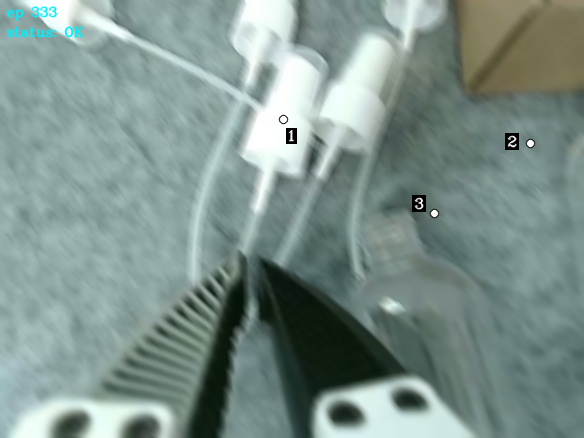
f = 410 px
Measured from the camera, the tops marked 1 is 0.14 metres away.
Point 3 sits 0.15 metres from the camera.
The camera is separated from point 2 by 0.15 metres.
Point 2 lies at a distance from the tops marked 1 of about 0.09 metres.
